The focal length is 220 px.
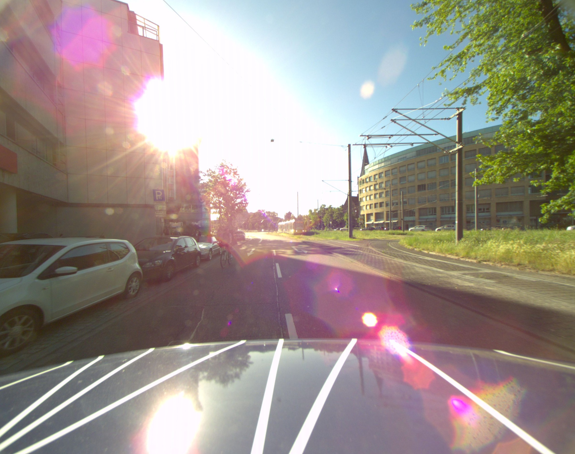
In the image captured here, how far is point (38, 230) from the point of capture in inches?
534

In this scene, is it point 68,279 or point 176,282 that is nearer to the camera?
point 68,279

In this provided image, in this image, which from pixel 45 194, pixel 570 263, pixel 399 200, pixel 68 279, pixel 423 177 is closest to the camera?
pixel 68 279

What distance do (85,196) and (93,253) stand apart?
589 inches

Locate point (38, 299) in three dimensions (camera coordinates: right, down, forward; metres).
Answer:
(-3.67, 1.07, 3.04)

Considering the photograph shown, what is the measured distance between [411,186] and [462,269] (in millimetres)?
70326

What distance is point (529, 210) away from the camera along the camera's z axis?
185ft

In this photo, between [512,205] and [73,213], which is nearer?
[73,213]

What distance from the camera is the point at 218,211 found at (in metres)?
39.2

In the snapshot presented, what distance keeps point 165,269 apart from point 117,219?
12.2m

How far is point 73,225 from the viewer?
1428cm

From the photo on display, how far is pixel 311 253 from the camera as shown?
555 inches

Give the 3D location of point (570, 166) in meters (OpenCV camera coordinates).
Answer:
(10.85, -2.32, 8.64)

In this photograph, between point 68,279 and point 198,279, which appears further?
point 198,279

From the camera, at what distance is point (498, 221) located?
6024 centimetres

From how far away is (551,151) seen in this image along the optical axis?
7.27m

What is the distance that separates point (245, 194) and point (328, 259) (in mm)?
29610

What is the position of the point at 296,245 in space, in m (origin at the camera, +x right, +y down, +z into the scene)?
(0.82, 1.77, 19.91)

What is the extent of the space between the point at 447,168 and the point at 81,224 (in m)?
76.3

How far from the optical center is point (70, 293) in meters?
3.52

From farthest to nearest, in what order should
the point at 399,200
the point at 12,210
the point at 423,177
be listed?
the point at 399,200 > the point at 423,177 > the point at 12,210

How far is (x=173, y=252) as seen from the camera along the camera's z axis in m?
7.45

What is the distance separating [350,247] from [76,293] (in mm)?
15244
